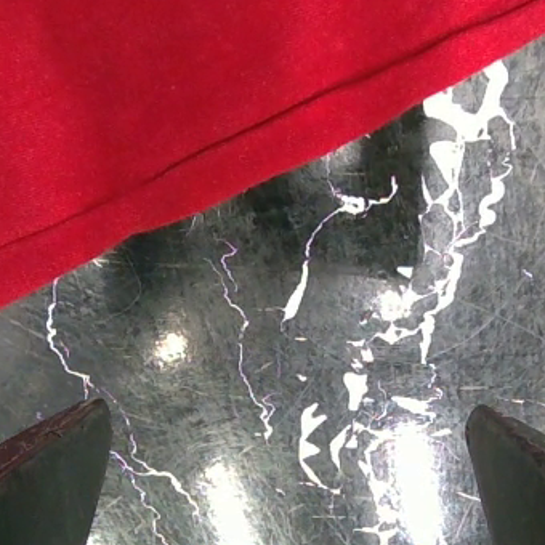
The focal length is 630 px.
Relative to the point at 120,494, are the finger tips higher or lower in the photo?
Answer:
Higher.
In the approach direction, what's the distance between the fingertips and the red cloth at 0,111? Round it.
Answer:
5 cm.
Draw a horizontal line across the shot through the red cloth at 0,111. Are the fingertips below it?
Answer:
Yes.
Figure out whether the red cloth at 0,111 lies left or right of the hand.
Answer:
Left.
